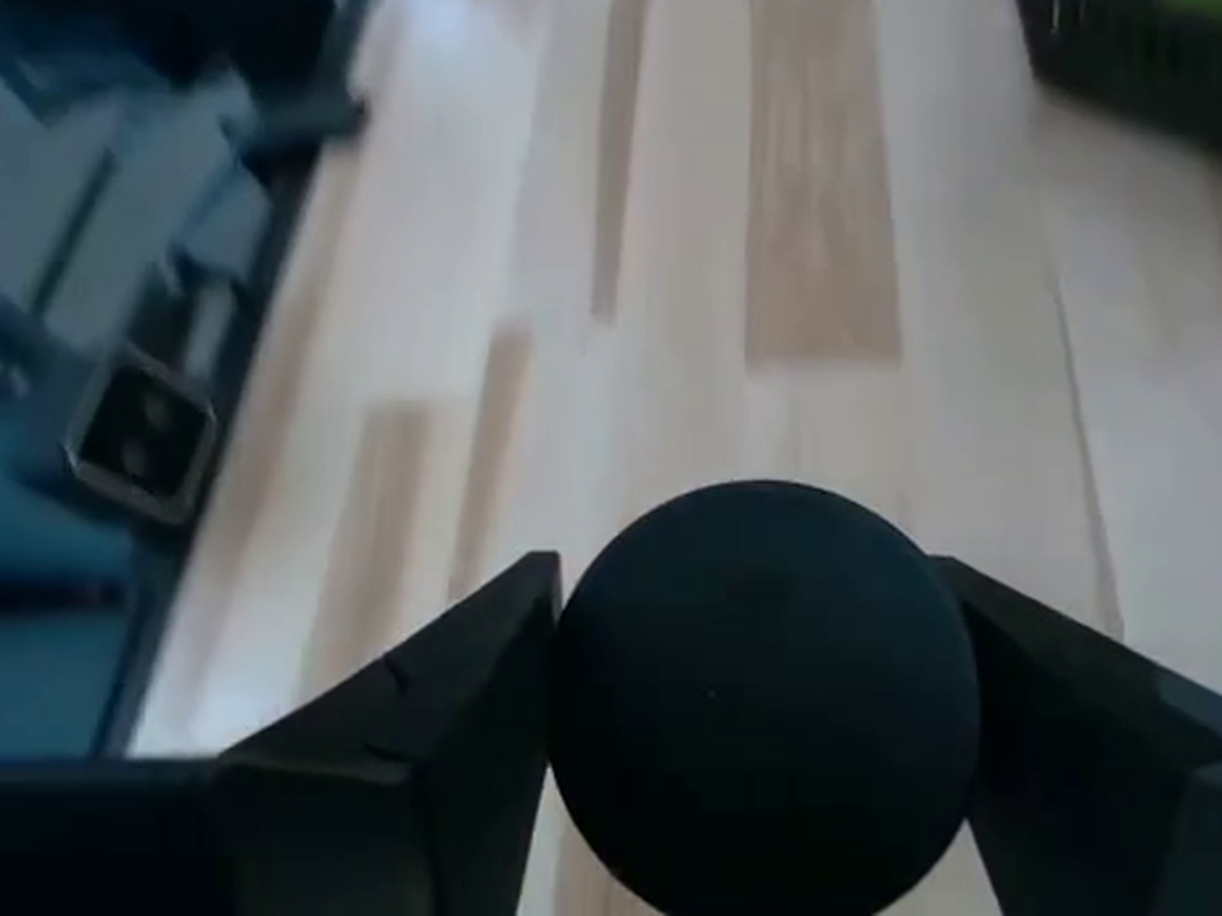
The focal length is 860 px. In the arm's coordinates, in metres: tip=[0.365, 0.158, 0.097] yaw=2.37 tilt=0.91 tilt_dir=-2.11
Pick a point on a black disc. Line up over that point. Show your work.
Black disc: at (761, 669)
Spot straight below the gripper: (745, 592)
Error right in the picture ≈ 0.005 m
Error up in the picture ≈ -0.015 m
Picture right, in the arm's axes = (cos(yaw), sin(yaw)) = (cos(2.37), sin(2.37)) = (-0.717, 0.697)
Picture up, in the arm's axes = (-sin(yaw), cos(yaw)) = (-0.697, -0.717)
Move = error right × picture right + error up × picture up = 0.005 × (-0.717, 0.697) + (-0.015) × (-0.697, -0.717) = (0.007, 0.014) m
Goal = tip + move = (0.365, 0.158) + (0.007, 0.014) = (0.372, 0.172) m
Distance to move = √(0.007² + 0.014²) = 0.016 m
Already lined up (within 0.02 m)? 0.016 < 0.02, so yes
